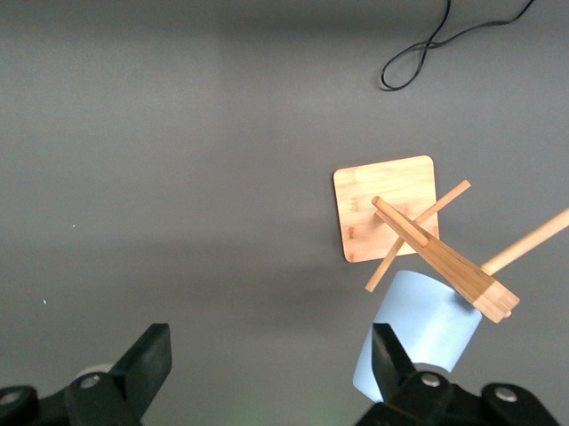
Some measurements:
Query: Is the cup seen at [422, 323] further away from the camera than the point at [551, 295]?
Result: no
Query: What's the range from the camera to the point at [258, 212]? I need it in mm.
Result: In camera coordinates, the point at [258, 212] has a depth of 586 mm.
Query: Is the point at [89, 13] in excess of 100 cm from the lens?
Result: no
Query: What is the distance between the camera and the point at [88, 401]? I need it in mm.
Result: From the viewpoint of this photo, the point at [88, 401] is 96 mm away.
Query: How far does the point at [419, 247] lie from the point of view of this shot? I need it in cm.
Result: The camera is separated from the point at [419, 247] by 35.3 cm.
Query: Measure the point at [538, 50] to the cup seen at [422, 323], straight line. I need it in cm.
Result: The point at [538, 50] and the cup seen at [422, 323] sit about 51.0 cm from each other.
